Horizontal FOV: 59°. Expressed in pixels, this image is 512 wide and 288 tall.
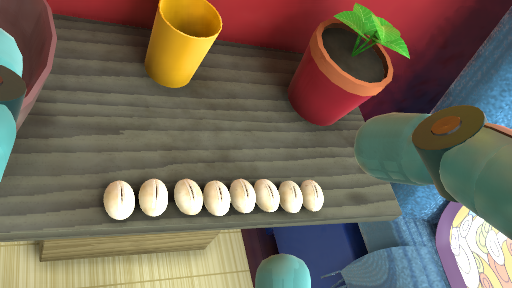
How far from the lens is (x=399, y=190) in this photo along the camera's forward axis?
703 millimetres

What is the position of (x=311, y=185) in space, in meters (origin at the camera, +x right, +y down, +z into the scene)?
(0.061, 0.046, 0.497)

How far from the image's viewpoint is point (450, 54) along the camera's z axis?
743 millimetres

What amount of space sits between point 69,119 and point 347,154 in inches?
12.99

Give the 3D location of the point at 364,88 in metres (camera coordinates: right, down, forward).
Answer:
(0.121, -0.062, 0.505)

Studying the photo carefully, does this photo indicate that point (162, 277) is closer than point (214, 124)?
No

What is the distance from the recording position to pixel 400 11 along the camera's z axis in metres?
0.62

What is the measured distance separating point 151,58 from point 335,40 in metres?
0.21

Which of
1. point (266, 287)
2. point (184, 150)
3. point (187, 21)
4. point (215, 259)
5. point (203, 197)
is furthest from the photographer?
point (215, 259)

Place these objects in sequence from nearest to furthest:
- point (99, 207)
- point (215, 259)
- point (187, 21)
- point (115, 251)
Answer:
point (99, 207)
point (187, 21)
point (115, 251)
point (215, 259)

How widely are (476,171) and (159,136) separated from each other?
40.6 cm

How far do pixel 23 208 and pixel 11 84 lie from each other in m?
0.31

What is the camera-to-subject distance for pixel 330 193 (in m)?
0.53

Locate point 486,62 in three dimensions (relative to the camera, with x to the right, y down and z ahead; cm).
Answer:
(29.6, -10.5, 58.2)

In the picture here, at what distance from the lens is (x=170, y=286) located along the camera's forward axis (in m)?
0.90

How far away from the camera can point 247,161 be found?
1.644 ft

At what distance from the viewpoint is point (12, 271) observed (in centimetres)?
79.2

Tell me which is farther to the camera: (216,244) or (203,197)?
(216,244)

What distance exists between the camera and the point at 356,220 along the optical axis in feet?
1.77

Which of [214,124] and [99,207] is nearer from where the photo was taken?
[99,207]

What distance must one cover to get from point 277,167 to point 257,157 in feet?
0.09

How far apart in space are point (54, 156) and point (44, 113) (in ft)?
0.16

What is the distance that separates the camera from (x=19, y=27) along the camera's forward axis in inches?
15.60
